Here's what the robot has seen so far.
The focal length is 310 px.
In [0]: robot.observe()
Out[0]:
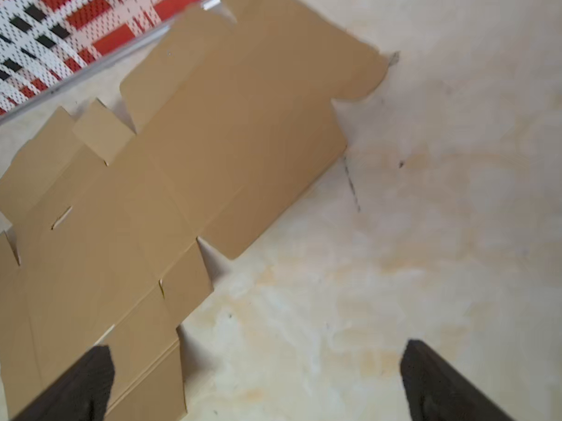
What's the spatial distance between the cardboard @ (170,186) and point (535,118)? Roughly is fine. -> around 27 cm
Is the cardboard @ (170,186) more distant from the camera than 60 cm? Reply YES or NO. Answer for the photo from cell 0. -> NO
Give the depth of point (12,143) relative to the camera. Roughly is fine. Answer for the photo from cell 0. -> around 42 cm
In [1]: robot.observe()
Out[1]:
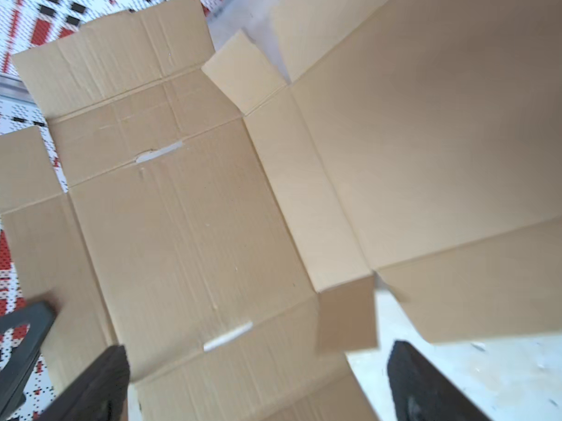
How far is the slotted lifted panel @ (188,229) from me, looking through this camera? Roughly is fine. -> around 24 cm
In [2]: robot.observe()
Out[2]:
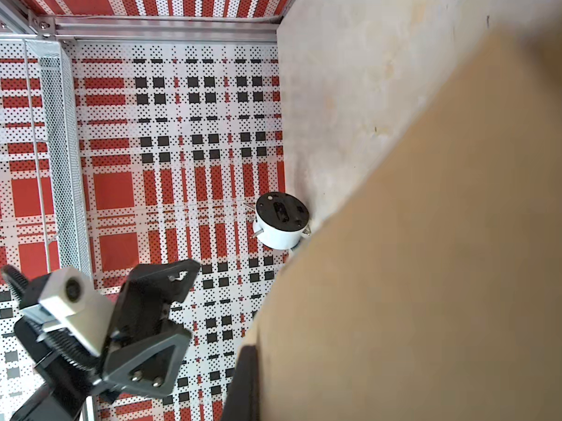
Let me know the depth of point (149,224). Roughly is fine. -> around 61 cm
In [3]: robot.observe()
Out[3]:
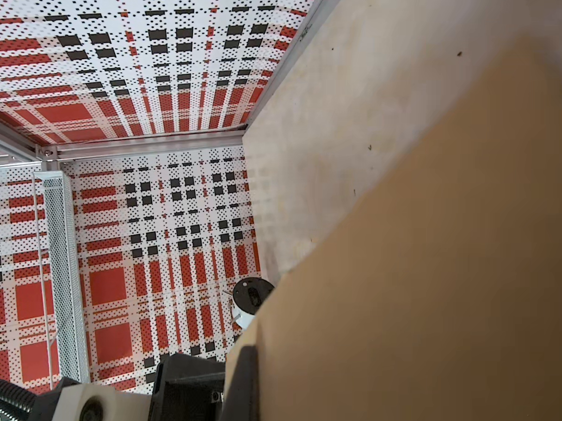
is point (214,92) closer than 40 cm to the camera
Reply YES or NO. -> NO
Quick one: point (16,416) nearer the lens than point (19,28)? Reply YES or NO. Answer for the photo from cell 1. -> NO
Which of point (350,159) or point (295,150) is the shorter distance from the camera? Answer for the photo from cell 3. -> point (350,159)
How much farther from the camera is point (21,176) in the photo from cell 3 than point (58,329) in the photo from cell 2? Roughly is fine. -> 34 cm
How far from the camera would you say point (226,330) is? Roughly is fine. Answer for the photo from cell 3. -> around 75 cm
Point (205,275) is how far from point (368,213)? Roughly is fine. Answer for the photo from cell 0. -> around 13 cm
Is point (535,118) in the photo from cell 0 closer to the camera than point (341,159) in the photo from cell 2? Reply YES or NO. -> YES
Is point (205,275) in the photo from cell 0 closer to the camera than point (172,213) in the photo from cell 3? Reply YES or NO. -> YES
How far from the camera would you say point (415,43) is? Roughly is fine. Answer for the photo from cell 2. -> around 25 cm
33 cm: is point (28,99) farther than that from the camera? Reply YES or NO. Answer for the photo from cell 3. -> YES
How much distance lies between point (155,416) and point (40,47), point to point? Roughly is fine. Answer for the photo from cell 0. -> around 48 cm
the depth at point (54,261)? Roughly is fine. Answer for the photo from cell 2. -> around 57 cm
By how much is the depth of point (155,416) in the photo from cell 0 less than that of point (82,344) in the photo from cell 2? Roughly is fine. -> 7 cm
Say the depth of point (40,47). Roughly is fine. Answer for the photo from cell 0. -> around 41 cm
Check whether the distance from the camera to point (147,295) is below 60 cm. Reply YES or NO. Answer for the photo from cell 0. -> YES
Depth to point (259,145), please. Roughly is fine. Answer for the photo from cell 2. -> around 66 cm
